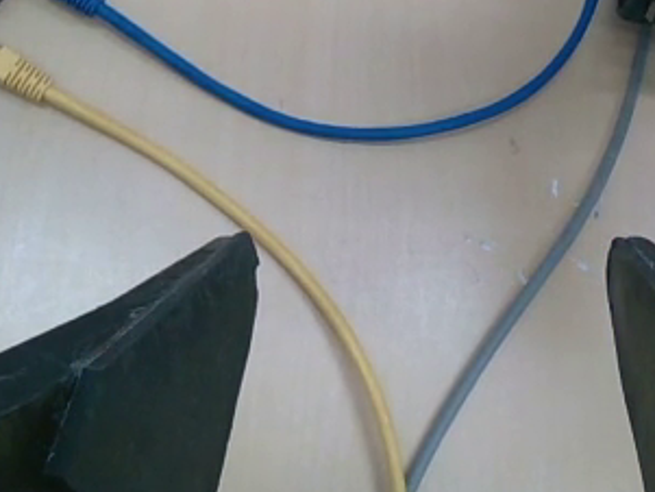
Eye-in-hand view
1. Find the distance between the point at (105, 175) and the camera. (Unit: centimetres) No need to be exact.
The point at (105, 175) sits about 36 cm away.
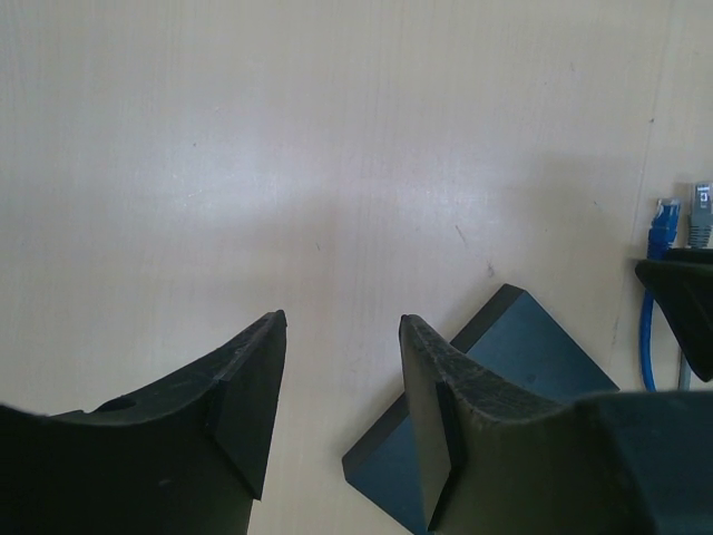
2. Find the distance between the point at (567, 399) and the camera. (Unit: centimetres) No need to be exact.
The point at (567, 399) sits about 28 cm away.
